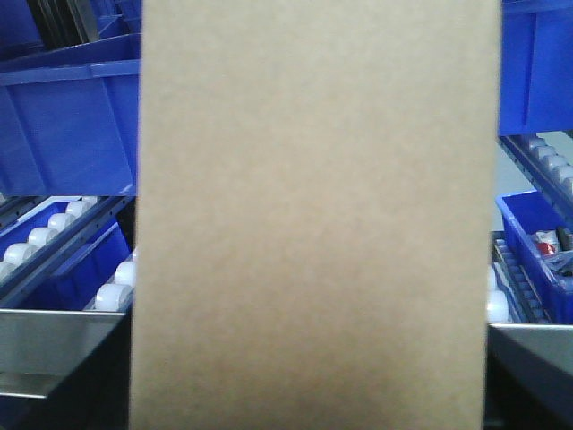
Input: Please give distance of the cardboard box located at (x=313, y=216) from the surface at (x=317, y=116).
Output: 0.6 inches
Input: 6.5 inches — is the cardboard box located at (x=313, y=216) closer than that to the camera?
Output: yes
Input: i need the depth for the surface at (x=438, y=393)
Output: 2.8 inches
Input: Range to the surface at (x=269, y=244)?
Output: 2.9 inches
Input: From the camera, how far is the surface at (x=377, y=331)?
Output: 2.9 inches
